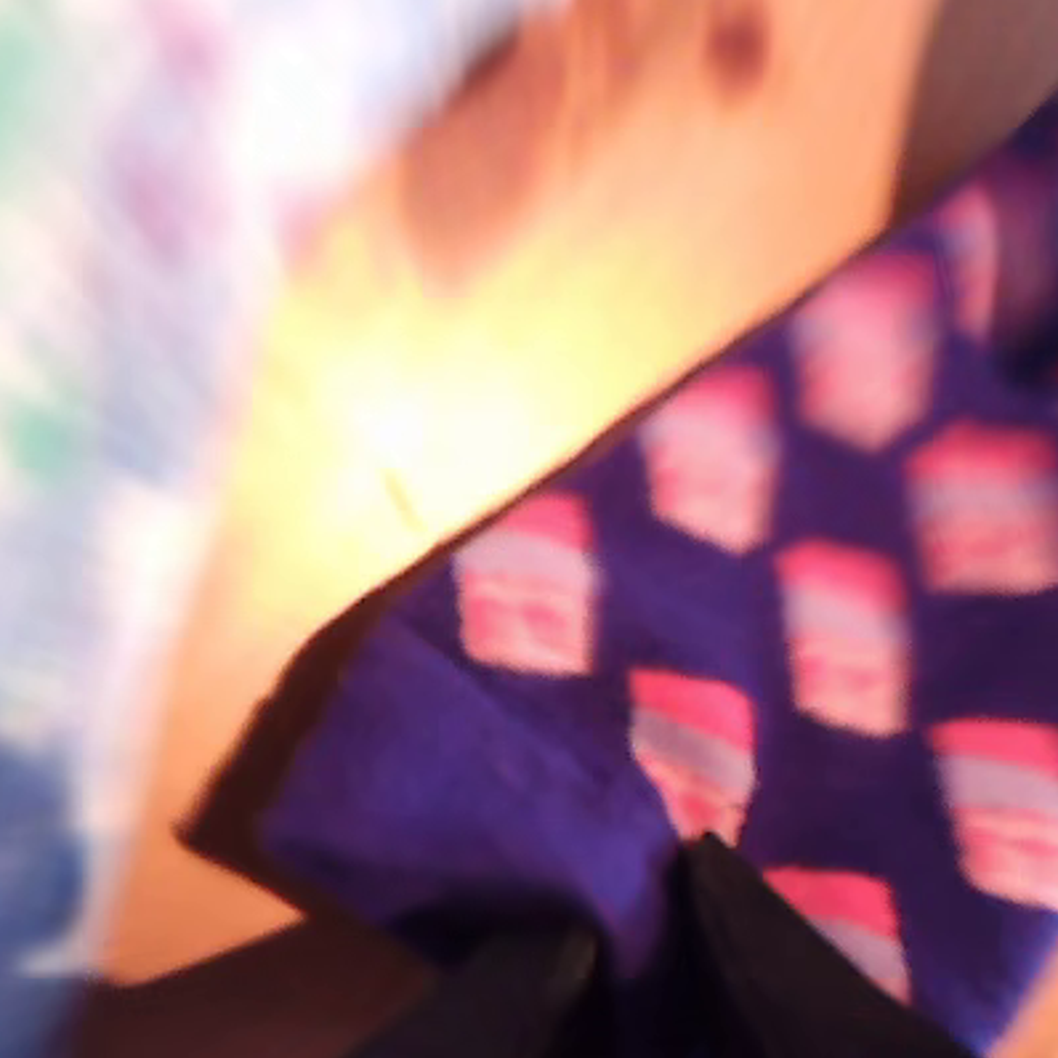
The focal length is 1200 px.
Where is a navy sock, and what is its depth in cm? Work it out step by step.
Location: (857, 626)
Edges: (644, 414), (1046, 953)
Span in pixels = sqrt((1046 - 644)**2 + (953 - 414)**2) = 672 px
Real span ~ 7.9 cm
Distance = focal length * real span / span in pixels = 1200 * 7.9 / 672 = 14.1 cm
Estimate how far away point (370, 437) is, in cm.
15.0
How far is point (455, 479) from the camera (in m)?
0.15
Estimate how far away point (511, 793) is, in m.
0.12
